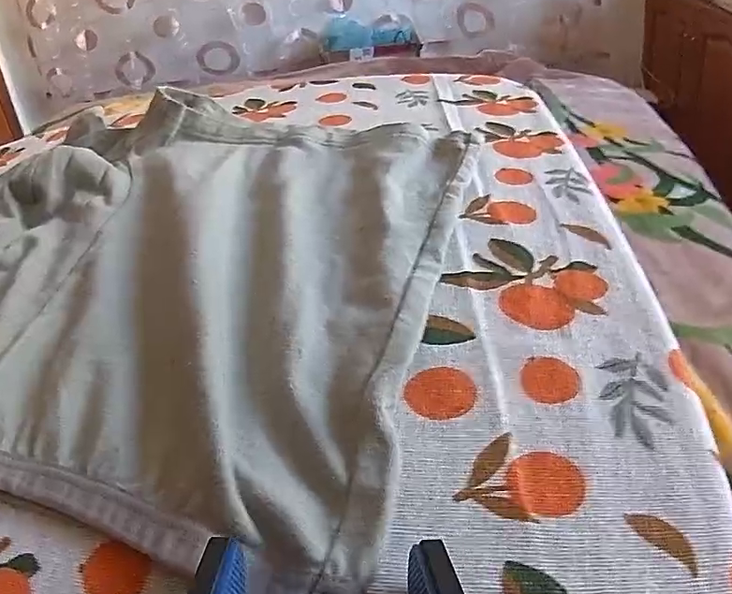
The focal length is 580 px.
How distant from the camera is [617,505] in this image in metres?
0.134

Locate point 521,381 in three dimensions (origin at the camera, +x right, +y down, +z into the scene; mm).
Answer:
(48, 25, 172)

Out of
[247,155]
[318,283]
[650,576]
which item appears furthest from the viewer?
[247,155]

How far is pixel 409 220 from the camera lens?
249mm

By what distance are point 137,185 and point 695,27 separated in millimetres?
1866

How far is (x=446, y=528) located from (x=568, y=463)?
4.0cm

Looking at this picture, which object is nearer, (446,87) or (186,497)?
(186,497)

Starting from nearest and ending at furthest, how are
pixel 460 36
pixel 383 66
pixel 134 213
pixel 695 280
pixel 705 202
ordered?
pixel 134 213
pixel 695 280
pixel 705 202
pixel 383 66
pixel 460 36

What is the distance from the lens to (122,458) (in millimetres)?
152

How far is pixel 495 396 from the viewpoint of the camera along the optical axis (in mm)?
168

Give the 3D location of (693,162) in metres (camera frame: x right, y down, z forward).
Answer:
(0.609, -0.279, 0.945)

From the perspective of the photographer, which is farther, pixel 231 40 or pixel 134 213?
pixel 231 40

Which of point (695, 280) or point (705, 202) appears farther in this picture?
point (705, 202)

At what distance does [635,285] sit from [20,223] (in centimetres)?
30.3

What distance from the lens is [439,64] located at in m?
1.318

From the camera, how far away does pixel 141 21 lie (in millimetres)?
1891

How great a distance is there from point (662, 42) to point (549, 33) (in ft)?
1.356

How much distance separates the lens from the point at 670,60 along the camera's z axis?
1.688 m

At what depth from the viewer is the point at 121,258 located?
23.8 centimetres

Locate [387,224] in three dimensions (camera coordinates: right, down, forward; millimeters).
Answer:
(9, -31, 244)

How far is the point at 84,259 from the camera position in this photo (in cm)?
24.6

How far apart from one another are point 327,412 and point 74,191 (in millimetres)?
220

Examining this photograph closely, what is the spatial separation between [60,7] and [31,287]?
2.192 m
